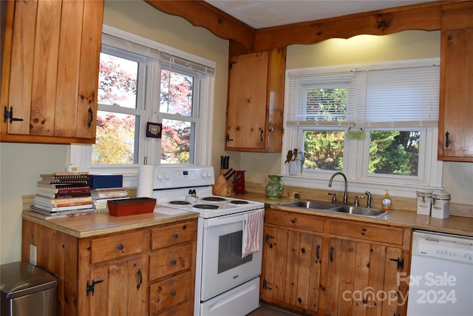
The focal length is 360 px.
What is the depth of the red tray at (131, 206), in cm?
227.5
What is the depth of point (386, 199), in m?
3.051
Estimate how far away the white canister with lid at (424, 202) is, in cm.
281.2
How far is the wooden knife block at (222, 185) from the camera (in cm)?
347.1
